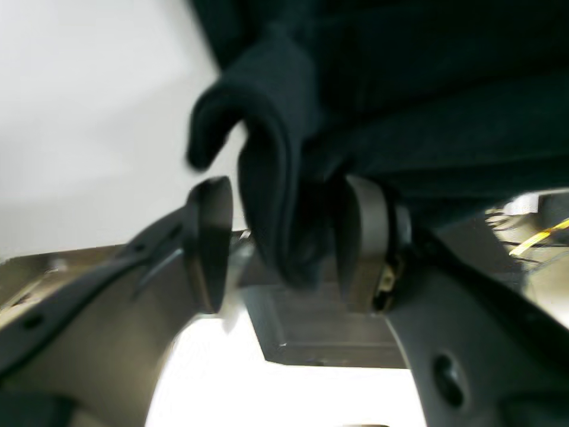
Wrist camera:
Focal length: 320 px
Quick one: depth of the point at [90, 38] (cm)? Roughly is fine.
13 centimetres
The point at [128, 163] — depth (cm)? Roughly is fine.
16 centimetres
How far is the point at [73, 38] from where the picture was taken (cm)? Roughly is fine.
14 centimetres
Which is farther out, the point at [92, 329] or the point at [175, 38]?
The point at [175, 38]
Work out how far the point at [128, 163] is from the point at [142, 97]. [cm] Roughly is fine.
4 centimetres
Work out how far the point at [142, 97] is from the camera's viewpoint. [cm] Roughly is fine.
14 centimetres
